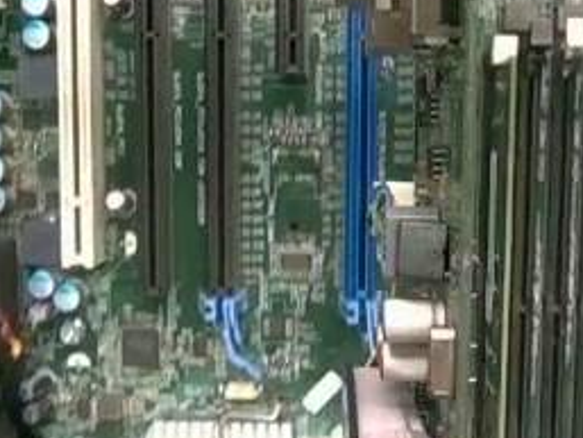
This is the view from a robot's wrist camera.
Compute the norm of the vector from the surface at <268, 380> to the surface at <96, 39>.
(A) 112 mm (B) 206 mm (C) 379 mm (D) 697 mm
A
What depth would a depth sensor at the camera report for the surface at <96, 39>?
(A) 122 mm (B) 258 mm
B
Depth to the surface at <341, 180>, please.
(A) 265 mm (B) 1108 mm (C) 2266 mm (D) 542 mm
A
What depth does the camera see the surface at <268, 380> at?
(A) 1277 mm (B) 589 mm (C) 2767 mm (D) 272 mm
D
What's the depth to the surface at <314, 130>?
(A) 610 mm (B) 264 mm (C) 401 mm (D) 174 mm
B
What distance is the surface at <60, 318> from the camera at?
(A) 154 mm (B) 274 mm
B
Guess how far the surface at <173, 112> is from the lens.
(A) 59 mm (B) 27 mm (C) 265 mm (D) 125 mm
C
